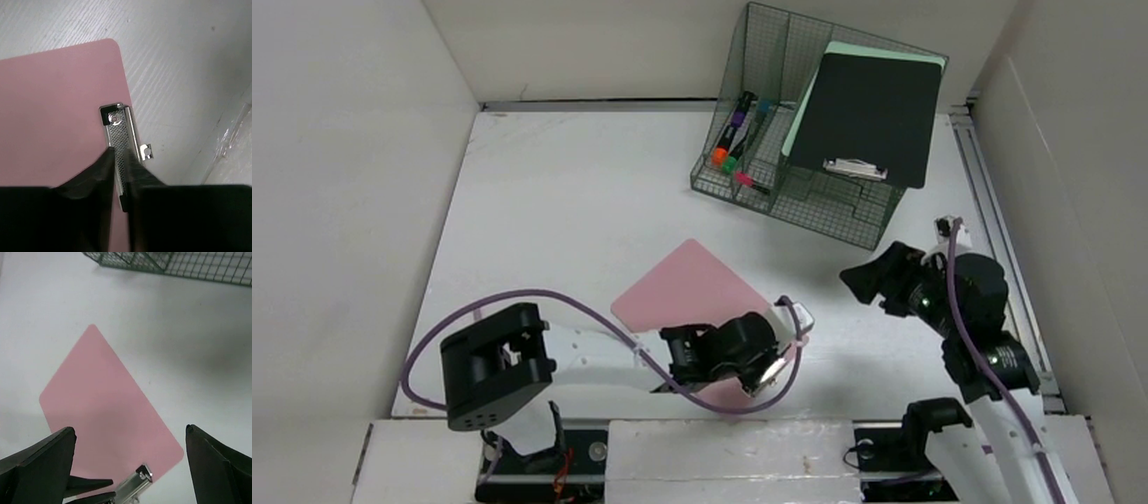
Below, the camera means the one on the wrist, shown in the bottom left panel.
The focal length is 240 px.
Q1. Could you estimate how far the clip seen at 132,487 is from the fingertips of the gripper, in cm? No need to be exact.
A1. 23 centimetres

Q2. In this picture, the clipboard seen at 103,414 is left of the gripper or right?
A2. left

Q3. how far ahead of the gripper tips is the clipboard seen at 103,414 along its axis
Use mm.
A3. 163 millimetres

